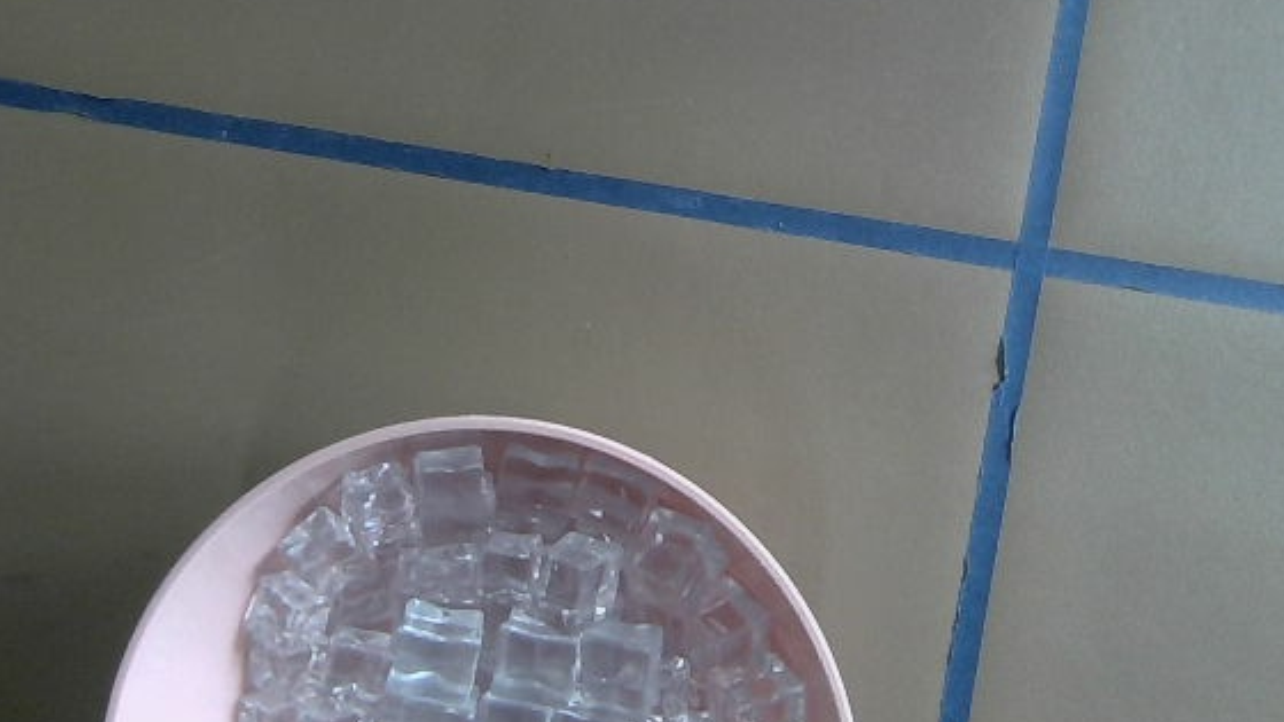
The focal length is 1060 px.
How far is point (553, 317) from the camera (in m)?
0.38
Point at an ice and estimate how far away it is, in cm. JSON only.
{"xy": [620, 661], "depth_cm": 31.7}
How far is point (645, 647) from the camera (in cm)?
31.7
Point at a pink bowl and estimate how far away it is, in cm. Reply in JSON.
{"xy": [170, 716], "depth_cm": 30.6}
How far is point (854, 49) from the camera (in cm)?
37.4
